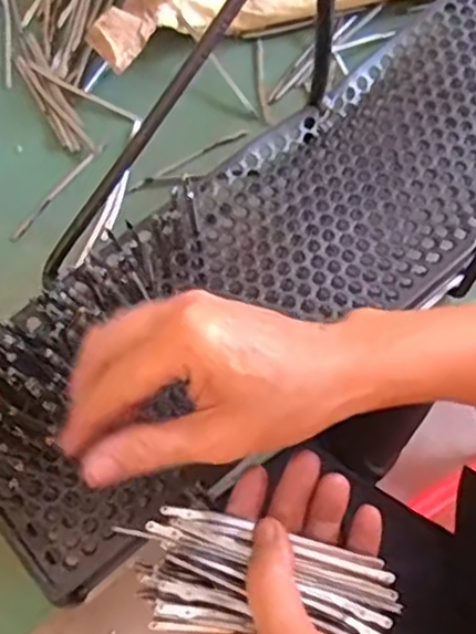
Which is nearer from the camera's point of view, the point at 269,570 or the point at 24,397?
the point at 269,570

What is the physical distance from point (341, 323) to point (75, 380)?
123mm

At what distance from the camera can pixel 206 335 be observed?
0.934 feet

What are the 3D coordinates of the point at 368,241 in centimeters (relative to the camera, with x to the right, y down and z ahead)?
(7.7, -4.5, 42.1)

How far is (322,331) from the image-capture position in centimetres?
31.1

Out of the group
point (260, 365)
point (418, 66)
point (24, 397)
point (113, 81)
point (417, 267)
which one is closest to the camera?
point (260, 365)

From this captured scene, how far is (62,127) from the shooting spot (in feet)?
1.827

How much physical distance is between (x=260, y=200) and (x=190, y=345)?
17.1 centimetres

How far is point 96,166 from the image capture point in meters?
0.544

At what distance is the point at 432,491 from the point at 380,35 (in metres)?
0.631

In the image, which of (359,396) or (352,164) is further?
(352,164)

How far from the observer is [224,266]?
412mm

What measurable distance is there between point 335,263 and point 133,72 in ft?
0.862

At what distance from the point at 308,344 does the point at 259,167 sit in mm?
175

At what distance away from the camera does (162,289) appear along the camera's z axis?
409 millimetres

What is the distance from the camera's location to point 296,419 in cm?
29.8

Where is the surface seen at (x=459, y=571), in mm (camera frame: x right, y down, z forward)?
(154, 176, 491)

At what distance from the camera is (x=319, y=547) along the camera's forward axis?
1.074ft

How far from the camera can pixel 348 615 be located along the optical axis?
31.4 centimetres

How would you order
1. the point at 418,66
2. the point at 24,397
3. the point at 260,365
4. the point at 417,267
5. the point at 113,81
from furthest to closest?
the point at 113,81 → the point at 418,66 → the point at 417,267 → the point at 24,397 → the point at 260,365

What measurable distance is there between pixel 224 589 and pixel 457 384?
0.447ft

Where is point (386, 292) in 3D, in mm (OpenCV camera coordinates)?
(85, -14, 404)

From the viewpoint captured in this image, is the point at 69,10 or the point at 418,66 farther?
the point at 69,10
